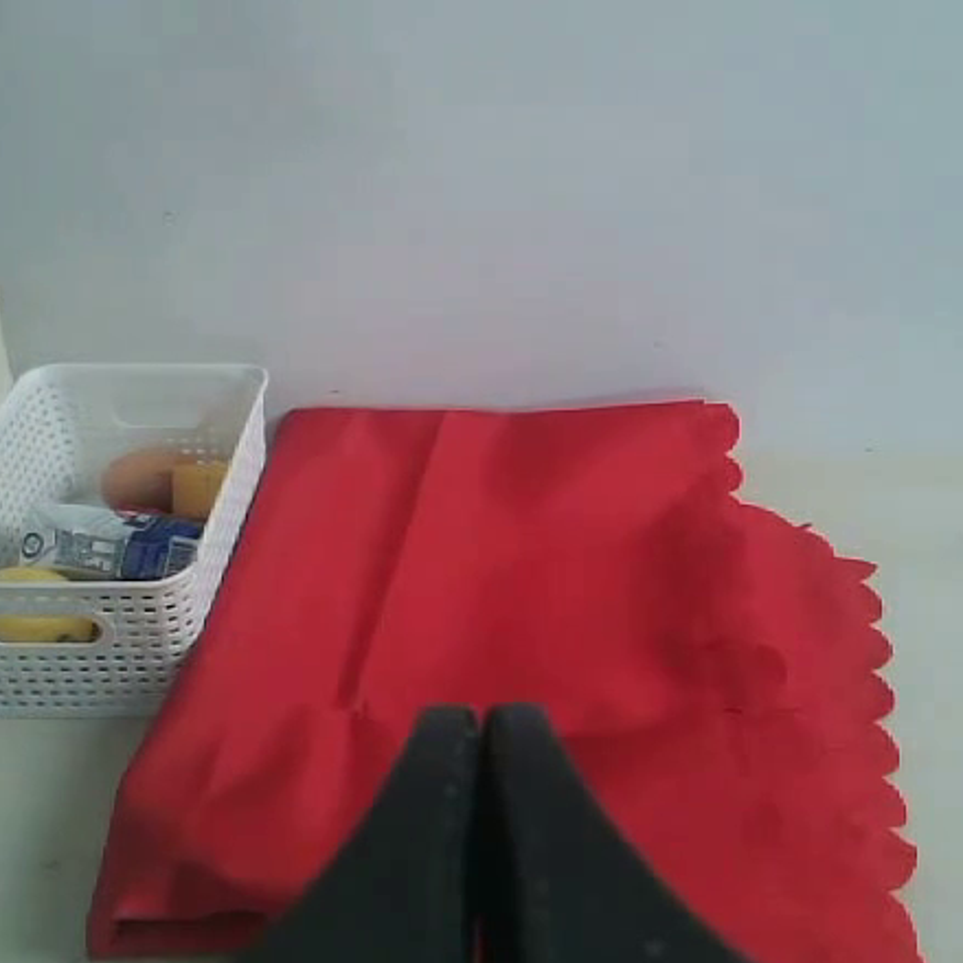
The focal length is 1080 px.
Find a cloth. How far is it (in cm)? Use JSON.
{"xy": [569, 560], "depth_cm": 61.5}
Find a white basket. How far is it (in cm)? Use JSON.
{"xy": [71, 417], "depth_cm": 67.0}
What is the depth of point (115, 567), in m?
0.560
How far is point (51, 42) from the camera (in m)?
0.605
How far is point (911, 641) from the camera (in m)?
0.573
